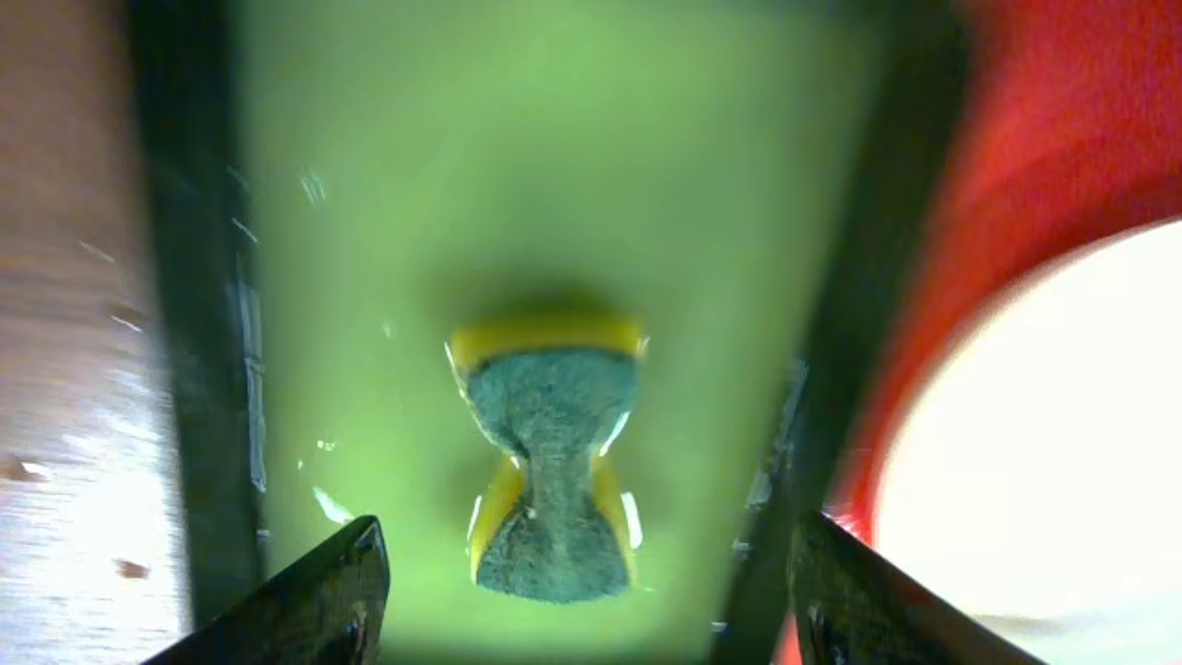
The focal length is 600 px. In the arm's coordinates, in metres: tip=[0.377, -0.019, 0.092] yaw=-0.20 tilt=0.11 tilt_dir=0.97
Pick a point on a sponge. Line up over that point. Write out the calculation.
Sponge: pixel (547, 368)
Where the gripper would land: (578, 375)
Error right in the image ≈ -0.009 m
Error up in the image ≈ 0.002 m
Image right, in the arm's axes = (cos(yaw), sin(yaw)) = (cos(-0.20), sin(-0.20)) = (0.980, -0.199)
Image up, in the arm's axes = (-sin(yaw), cos(yaw)) = (0.199, 0.980)
Move = error right × image right + error up × image up = -0.009 × (0.980, -0.199) + 0.002 × (0.199, 0.980) = (-0.008, 0.004) m
Goal = tip + move = (0.377, -0.019) + (-0.008, 0.004) = (0.369, -0.015) m
Distance to move = √((-0.008)² + 0.004²) = 0.009 m
Already lined up (within 0.02 m)? 0.009 < 0.02, so yes
